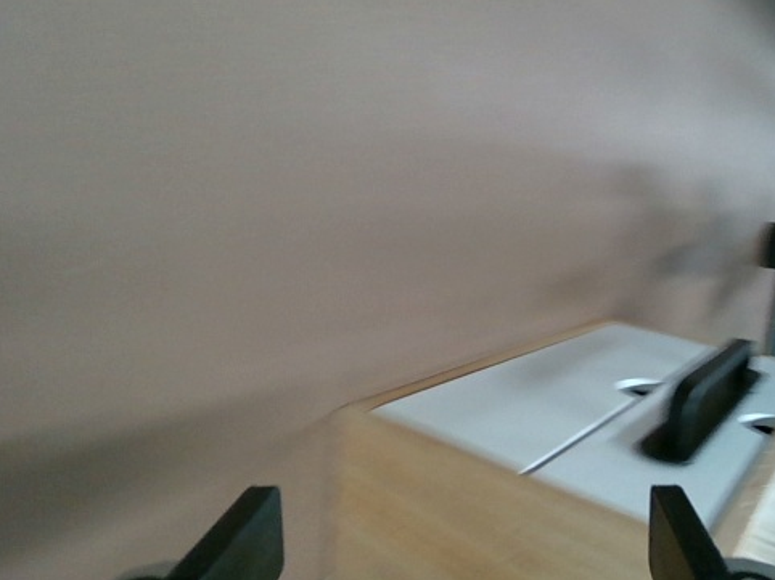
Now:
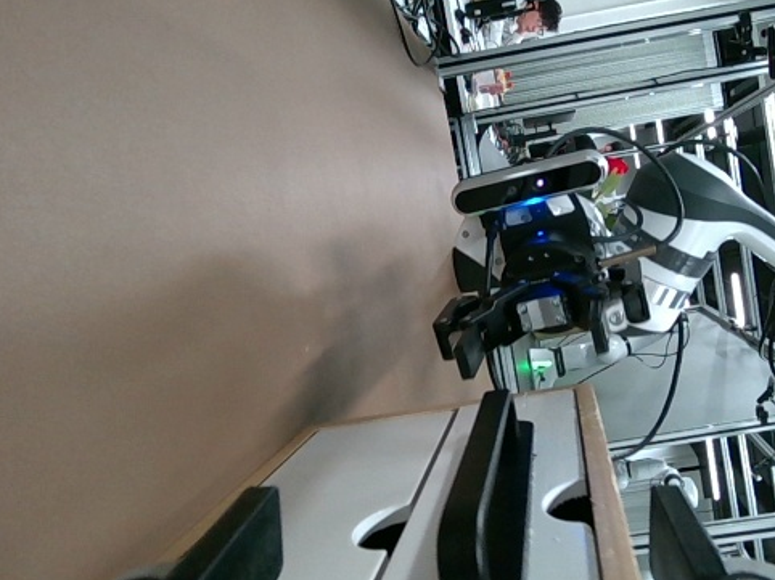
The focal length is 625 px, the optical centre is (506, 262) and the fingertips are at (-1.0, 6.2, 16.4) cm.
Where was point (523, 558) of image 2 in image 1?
[712, 432]
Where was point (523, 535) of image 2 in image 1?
[718, 424]
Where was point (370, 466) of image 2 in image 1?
[641, 355]
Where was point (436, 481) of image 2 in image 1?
[679, 375]
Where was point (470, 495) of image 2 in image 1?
[698, 374]
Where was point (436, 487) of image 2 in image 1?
[678, 377]
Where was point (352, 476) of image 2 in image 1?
[627, 355]
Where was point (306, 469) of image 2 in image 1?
[599, 341]
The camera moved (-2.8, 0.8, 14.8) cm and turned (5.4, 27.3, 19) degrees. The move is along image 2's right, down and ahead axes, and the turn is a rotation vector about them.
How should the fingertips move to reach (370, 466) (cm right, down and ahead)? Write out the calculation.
Match in image 1: (641, 355)
Lens distortion: small
With the camera's turn undone = (641, 355) rotated by (-5.4, -27.3, -19) degrees = (377, 416)
Disparity in y = 416 - 466 = -50 px
Pixels from centre = 416 - 262 = 154 px
Depth = (focal length * move down - pixels from centre * move ahead) / disparity = (625 * 0.8 - 154 * 14.8) / (-50) = (500 - 2279.2) / (-50) = -1779.2 / (-50) = 35.6 cm
Right of the camera = (x - centre x) * depth / focal length = (370 - 506) * 35.6 / 625 = -7.7 cm
Down from the camera = (y - centre y) * depth / focal length = (466 - 262) * 35.6 / 625 = 11.6 cm
From the fingertips = (right, down, depth) - fingertips = (-7.7, 11.6, 35.6) - (-1.0, 6.2, 16.4) = (-6.7, 5.4, 19.2) cm
Would closing now pinch that exact spot? no
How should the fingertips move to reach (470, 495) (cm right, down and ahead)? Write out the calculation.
Match in image 1: (698, 374)
Lens distortion: small
With the camera's turn undone = (698, 374) rotated by (-5.4, -27.3, -19) degrees = (434, 411)
Disparity in y = 411 - 495 = -84 px
Pixels from centre = 411 - 262 = 149 px
Depth = (focal length * move down - pixels from centre * move ahead) / disparity = (625 * 0.8 - 149 * 14.8) / (-84) = (500 - 2205.2) / (-84) = -1705.2 / (-84) = 20.3 cm
Right of the camera = (x - centre x) * depth / focal length = (470 - 506) * 20.3 / 625 = -1.2 cm
Down from the camera = (y - centre y) * depth / focal length = (495 - 262) * 20.3 / 625 = 7.6 cm
From the fingertips = (right, down, depth) - fingertips = (-1.2, 7.6, 20.3) - (-1.0, 6.2, 16.4) = (-0.2, 1.4, 3.9) cm
Would closing now pinch that exact spot? no
